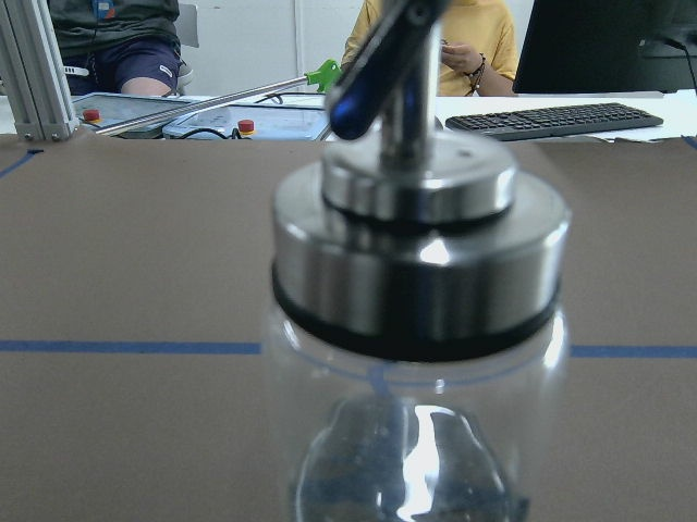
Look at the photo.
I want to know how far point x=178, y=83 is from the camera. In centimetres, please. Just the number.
157.3
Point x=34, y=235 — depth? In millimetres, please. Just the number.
425
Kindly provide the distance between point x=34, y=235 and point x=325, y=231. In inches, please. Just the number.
17.0
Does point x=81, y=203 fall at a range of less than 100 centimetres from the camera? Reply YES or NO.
YES
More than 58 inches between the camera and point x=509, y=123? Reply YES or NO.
NO
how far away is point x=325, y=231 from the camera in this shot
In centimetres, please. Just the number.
8.4
